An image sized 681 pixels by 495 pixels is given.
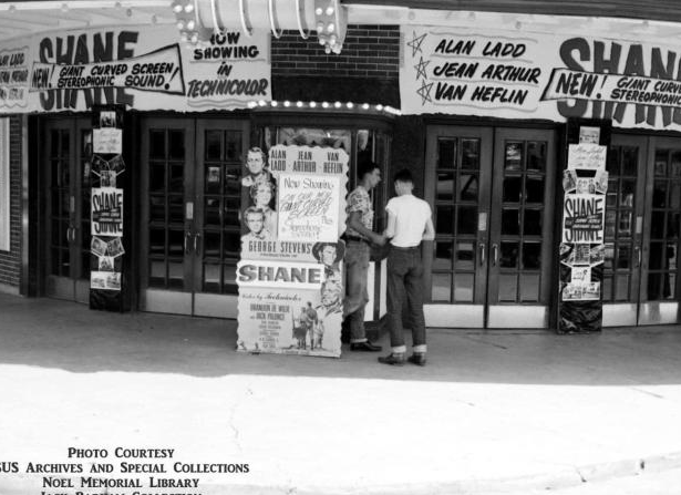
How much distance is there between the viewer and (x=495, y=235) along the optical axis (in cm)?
1036

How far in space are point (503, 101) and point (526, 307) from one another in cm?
258

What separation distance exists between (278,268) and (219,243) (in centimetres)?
217

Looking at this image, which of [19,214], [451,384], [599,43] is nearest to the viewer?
[451,384]

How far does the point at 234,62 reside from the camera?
9953 millimetres

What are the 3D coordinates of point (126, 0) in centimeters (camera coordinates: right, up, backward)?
(-212, 245, -856)

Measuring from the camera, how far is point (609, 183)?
420 inches

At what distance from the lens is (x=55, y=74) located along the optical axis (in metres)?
11.2

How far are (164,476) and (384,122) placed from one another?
4617mm

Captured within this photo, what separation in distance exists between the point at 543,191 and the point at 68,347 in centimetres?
569

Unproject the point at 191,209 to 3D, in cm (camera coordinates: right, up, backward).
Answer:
(-185, 48, -1086)

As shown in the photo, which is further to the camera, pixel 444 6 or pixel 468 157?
pixel 468 157

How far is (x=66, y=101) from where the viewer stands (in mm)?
11132

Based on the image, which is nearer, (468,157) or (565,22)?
(565,22)

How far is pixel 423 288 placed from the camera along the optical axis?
9.48 m

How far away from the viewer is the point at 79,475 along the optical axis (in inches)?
226

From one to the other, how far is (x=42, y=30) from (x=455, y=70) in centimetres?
530

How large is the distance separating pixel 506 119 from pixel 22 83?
6.43 metres

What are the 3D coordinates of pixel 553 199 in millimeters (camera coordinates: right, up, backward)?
(2611, 581, -10384)

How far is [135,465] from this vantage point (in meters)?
5.92

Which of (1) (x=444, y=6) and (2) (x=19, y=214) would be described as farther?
(2) (x=19, y=214)

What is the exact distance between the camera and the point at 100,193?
1102 cm

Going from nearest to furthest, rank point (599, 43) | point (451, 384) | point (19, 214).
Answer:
point (451, 384) < point (599, 43) < point (19, 214)
